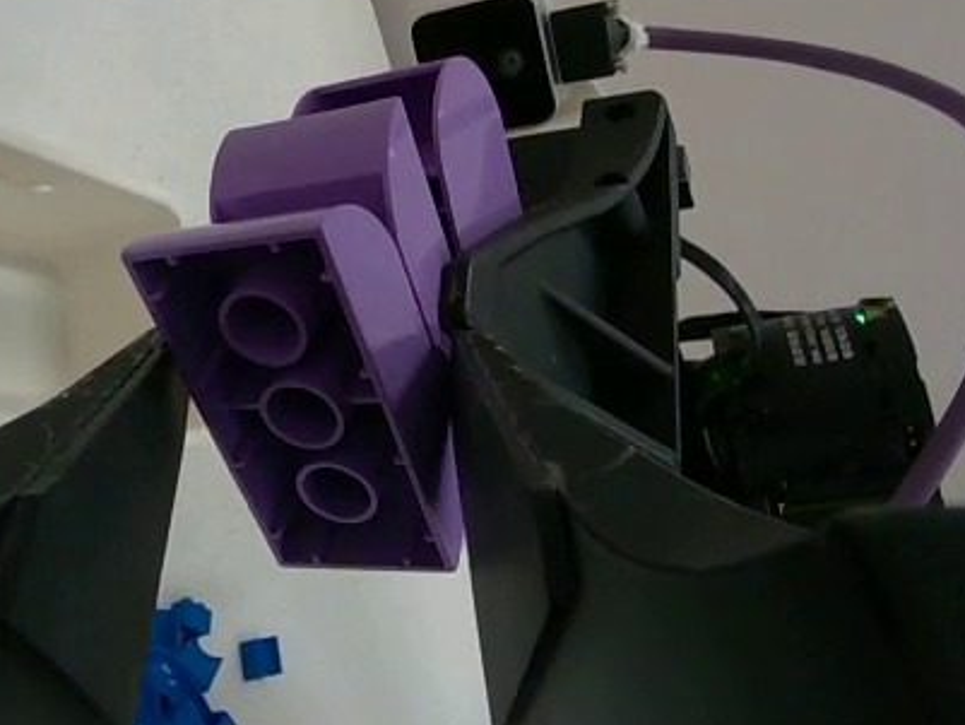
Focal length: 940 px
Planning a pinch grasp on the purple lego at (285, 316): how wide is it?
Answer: ~3.7cm.
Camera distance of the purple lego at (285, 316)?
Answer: ~13.7cm.
